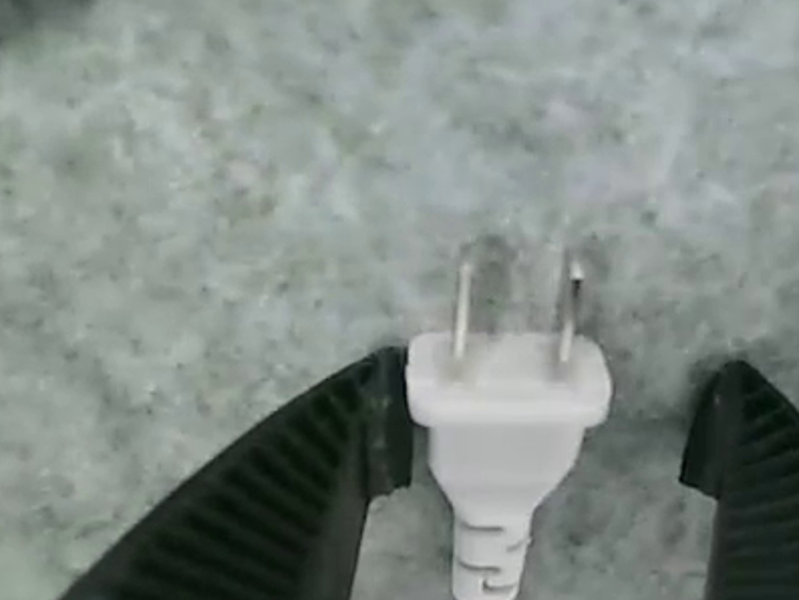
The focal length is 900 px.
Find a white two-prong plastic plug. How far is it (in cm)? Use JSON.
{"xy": [510, 387], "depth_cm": 10.7}
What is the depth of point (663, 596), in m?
0.137
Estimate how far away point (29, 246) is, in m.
0.108
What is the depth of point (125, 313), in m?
0.112
